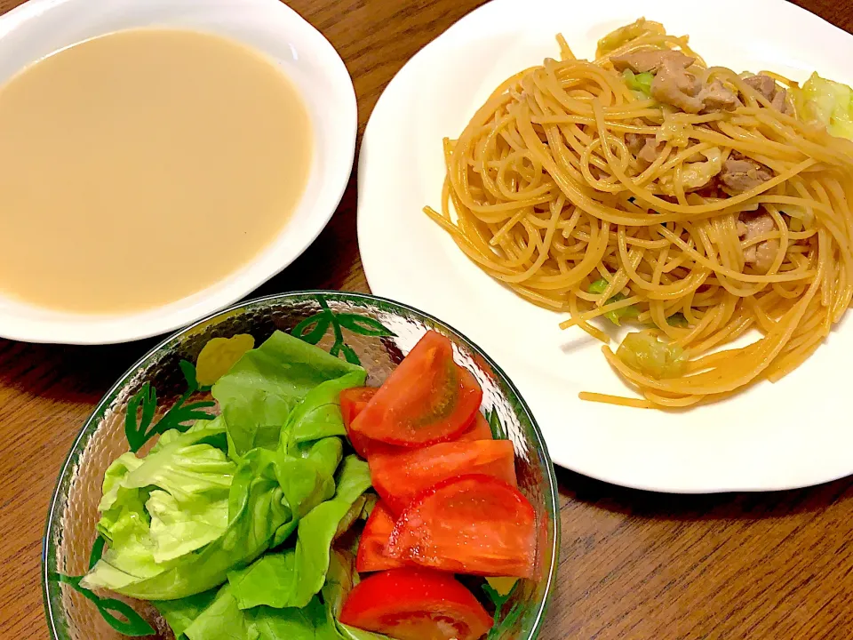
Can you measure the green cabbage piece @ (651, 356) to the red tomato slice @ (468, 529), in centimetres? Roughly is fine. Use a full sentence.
Measured point to point, the green cabbage piece @ (651, 356) and the red tomato slice @ (468, 529) are 16 centimetres apart.
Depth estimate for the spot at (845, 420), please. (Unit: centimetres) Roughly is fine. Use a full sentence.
From where the picture was taken, the spot at (845, 420) is about 37 centimetres away.
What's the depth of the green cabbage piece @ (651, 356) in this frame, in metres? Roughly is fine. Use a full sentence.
Seen from the camera, the green cabbage piece @ (651, 356) lies at a depth of 0.40 metres.
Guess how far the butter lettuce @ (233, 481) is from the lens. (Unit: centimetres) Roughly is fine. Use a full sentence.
The butter lettuce @ (233, 481) lies at roughly 29 centimetres from the camera.
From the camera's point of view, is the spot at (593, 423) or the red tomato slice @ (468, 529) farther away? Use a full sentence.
Comparing the red tomato slice @ (468, 529) with the spot at (593, 423), the object at greater depth is the spot at (593, 423).
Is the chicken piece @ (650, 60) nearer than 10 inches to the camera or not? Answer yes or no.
No.
